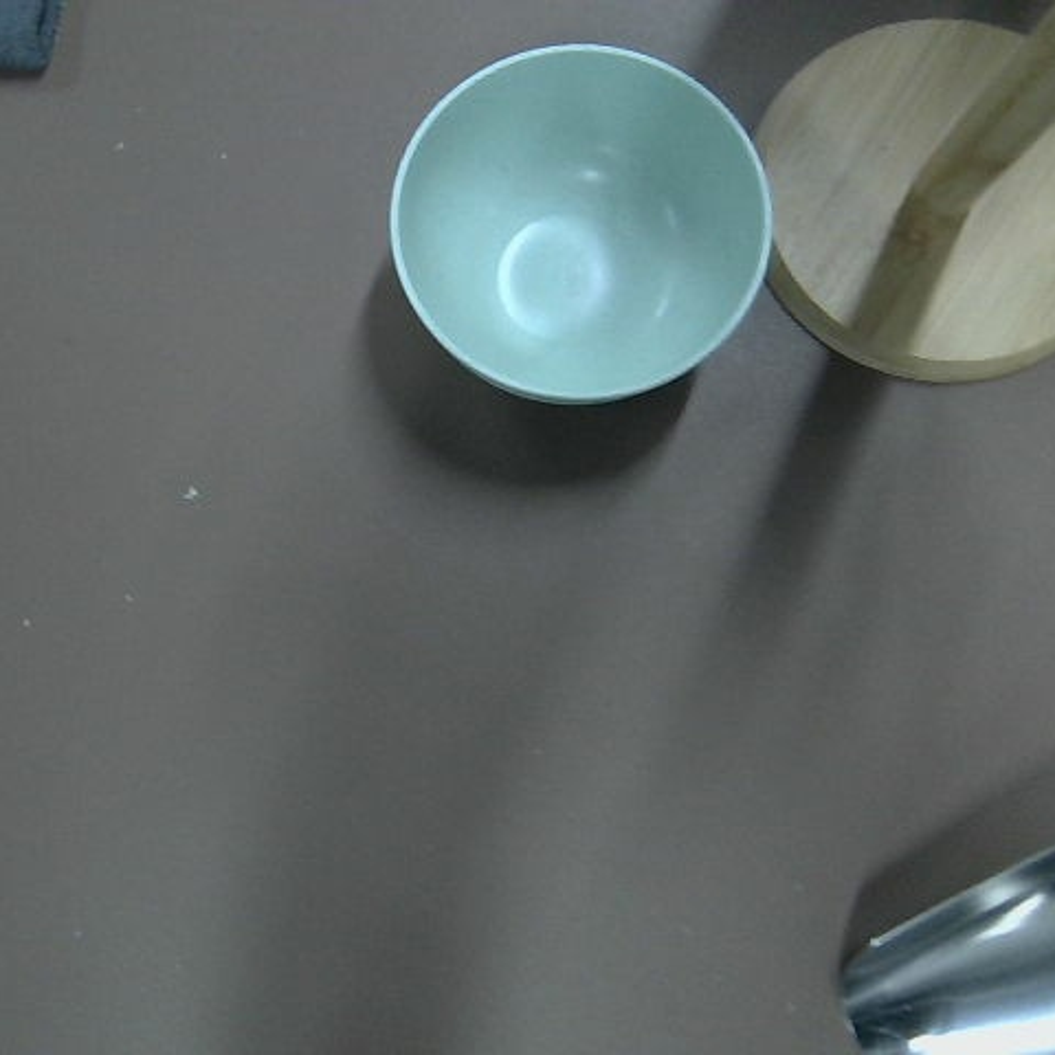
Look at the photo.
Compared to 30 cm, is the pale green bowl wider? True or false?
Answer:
false
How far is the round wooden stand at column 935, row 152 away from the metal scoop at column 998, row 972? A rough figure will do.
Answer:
30 cm
